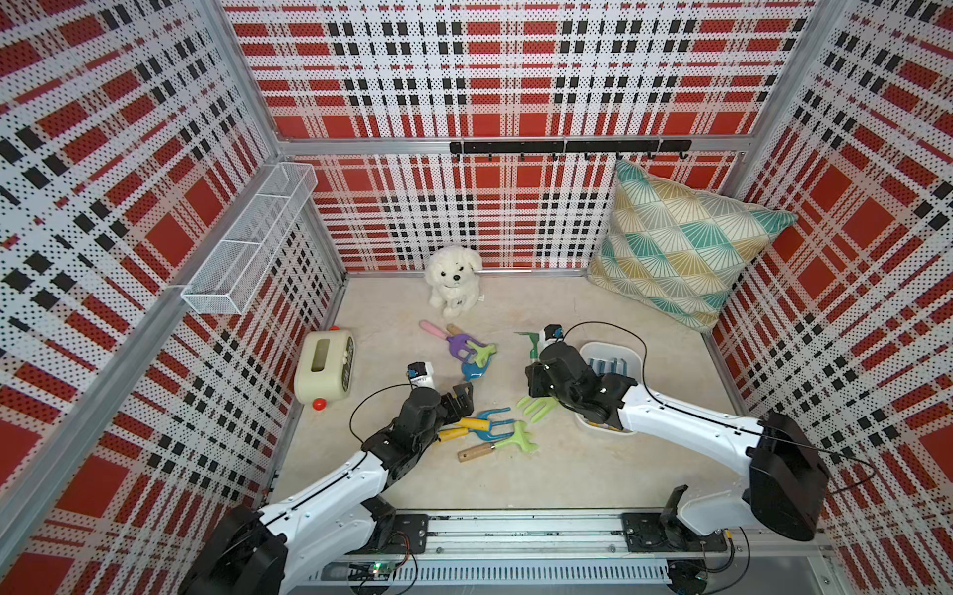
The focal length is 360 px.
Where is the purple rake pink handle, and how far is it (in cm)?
(460, 348), 103.8 cm
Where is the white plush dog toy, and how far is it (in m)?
(451, 272), 0.988 m
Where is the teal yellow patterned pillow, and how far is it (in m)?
(672, 251), 0.937 m
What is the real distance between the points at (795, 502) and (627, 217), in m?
0.737
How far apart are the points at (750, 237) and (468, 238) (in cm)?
77.6
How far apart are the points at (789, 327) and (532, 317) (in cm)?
63.6
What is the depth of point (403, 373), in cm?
73.9
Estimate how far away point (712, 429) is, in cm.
47.4
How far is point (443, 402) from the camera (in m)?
0.752
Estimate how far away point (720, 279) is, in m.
0.916
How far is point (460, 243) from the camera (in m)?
1.217
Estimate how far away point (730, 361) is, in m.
1.044
